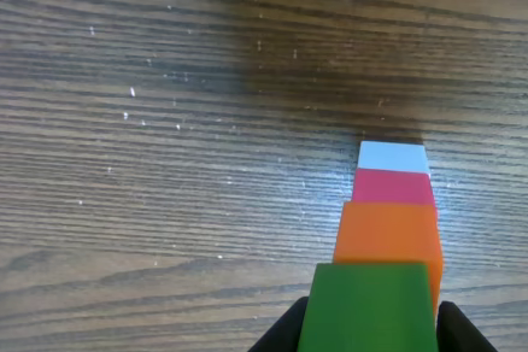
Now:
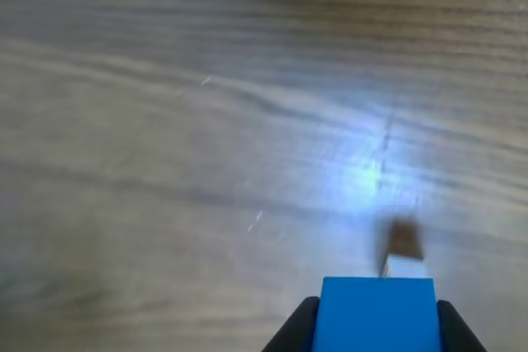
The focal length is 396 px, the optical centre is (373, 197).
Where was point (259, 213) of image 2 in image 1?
[136, 86]
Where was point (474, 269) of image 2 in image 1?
[515, 149]
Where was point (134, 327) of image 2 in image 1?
[14, 293]
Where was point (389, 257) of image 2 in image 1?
[368, 141]
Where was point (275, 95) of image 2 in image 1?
out of view
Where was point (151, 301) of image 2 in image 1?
[22, 254]
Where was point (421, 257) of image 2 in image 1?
[422, 136]
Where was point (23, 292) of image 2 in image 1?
out of view
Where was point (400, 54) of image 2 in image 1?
out of view
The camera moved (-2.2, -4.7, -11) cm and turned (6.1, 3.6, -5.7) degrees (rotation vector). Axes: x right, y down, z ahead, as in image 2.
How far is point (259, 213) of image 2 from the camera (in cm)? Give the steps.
In image 1: (136, 86)
Lens distortion: small
Without the rotation = (136, 86) rotated by (-6.1, -3.6, 5.7) degrees = (119, 103)
Shift in x = 119 - 259 = -140 px
Pixels from centre = 119 - 373 = -254 px
Depth = (focal length * move right - pixels from centre * move ahead) / shift = (396 * (-2.2) - (-254) * (-11)) / (-140) = (-871.2 - 2794) / (-140) = -3665.2 / (-140) = 26.2 cm
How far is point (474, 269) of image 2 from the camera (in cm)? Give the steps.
In image 1: (515, 149)
Lens distortion: small
Without the rotation = (515, 149) rotated by (-6.1, -3.6, 5.7) degrees = (489, 205)
Shift in y = 205 - 269 = -64 px
Pixels from centre = 205 - 197 = 8 px
Depth = (focal length * move down - pixels from centre * move ahead) / shift = (396 * (-4.7) - 8 * (-11)) / (-64) = (-1861.2 - (-88)) / (-64) = -1773.2 / (-64) = 27.7 cm
